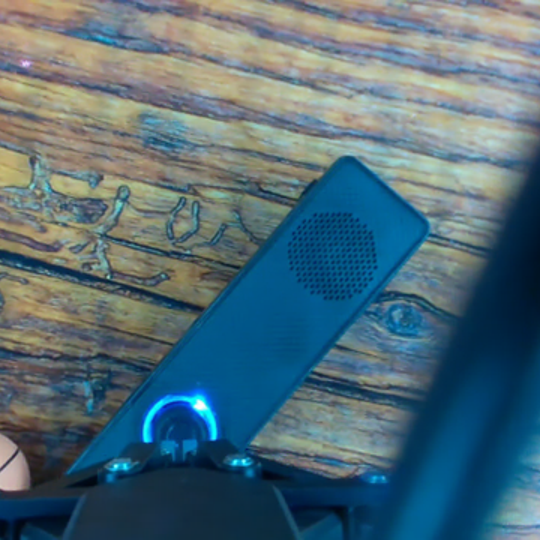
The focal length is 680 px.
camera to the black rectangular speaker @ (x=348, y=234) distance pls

~33.2 cm

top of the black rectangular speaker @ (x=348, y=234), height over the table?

~5.9 cm

